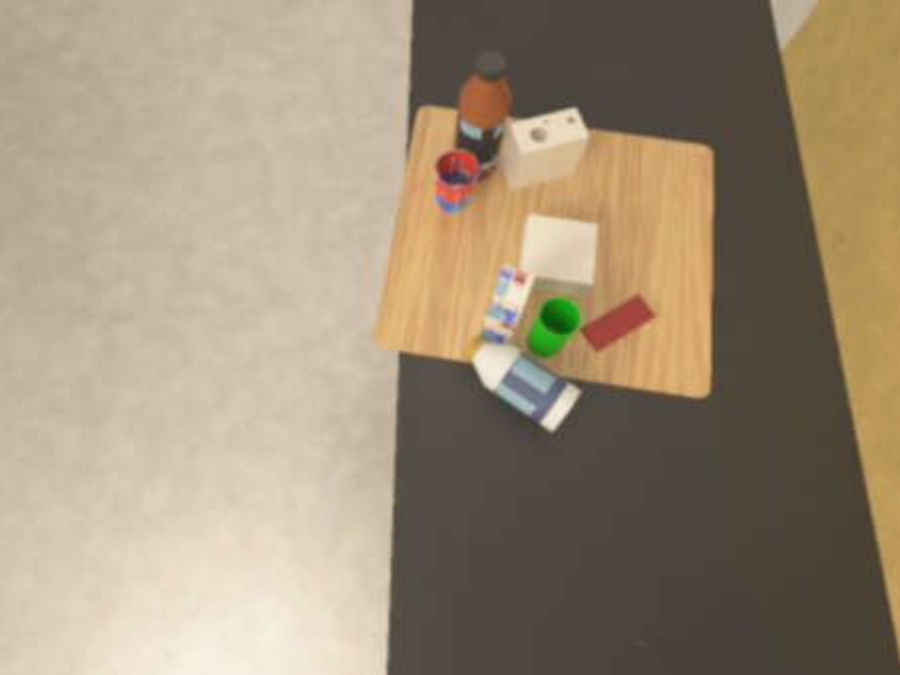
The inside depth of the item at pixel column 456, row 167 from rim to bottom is 5.9cm.
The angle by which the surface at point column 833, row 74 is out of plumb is 0°.
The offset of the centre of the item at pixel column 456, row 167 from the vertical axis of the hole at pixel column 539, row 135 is 10.7cm.
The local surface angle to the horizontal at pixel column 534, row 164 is 90°.
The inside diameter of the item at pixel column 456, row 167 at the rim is 5.1cm.
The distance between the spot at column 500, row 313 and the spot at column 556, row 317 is 9.7cm.
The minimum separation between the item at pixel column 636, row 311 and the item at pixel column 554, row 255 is 3.1cm.
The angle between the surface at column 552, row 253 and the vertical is 90°.
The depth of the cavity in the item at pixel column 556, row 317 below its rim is 7.4cm.
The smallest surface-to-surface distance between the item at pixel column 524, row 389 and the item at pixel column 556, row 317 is 1.8cm.
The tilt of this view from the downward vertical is 22°.
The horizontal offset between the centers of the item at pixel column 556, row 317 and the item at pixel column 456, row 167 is 22.3cm.
